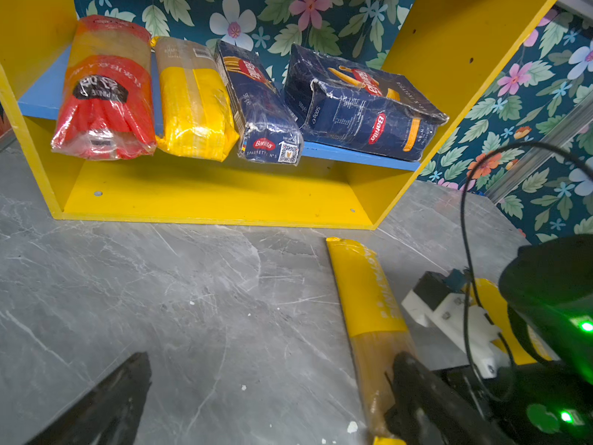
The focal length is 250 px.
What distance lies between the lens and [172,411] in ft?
0.709

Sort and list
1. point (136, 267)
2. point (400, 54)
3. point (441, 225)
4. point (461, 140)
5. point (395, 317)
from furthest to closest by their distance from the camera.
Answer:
1. point (461, 140)
2. point (441, 225)
3. point (400, 54)
4. point (395, 317)
5. point (136, 267)

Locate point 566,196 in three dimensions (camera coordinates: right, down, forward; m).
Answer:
(0.682, -0.062, 0.705)

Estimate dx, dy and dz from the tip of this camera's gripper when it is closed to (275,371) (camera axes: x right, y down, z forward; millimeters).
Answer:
(-15, 102, 179)

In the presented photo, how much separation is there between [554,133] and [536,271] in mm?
806

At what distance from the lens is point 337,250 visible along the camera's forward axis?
0.403 m

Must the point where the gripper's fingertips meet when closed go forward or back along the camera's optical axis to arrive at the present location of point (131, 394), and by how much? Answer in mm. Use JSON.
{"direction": "back", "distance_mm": 23}

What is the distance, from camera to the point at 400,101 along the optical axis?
0.369m

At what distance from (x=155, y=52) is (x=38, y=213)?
0.248 metres

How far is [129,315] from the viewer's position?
25.2 cm

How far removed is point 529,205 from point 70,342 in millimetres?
1048

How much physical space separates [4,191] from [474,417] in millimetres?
482

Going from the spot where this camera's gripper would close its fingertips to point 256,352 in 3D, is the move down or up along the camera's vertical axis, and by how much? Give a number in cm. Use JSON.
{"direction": "down", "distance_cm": 8.6}

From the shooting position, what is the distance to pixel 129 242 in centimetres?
30.6

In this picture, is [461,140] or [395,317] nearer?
[395,317]

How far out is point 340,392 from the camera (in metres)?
0.282

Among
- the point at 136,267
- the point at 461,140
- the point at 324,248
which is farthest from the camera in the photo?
the point at 461,140

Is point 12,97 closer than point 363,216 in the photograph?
Yes

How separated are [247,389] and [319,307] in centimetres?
13.6

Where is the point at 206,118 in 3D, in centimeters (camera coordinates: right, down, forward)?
(-8.2, -8.8, 22.0)

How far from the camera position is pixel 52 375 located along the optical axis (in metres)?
0.198

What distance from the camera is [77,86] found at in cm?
16.6

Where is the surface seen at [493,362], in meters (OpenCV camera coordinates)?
(0.162, 0.109, 0.223)

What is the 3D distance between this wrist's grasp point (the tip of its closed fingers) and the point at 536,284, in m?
0.164

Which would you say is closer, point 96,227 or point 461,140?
point 96,227

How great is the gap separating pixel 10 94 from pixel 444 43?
1.682ft

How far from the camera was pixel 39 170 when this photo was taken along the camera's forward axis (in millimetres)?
241
